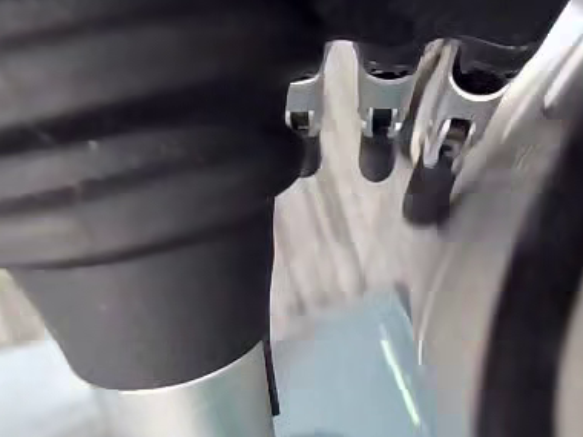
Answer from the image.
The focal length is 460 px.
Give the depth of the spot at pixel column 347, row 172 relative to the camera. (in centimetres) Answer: 65.3 cm
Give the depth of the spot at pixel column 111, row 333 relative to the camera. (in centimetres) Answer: 5.6 cm
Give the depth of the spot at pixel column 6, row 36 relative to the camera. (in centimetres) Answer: 4.1 cm
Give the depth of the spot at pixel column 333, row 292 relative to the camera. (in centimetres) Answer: 64.6 cm
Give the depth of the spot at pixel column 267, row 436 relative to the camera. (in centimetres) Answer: 6.9 cm
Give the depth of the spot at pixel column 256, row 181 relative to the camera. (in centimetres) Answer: 5.7 cm
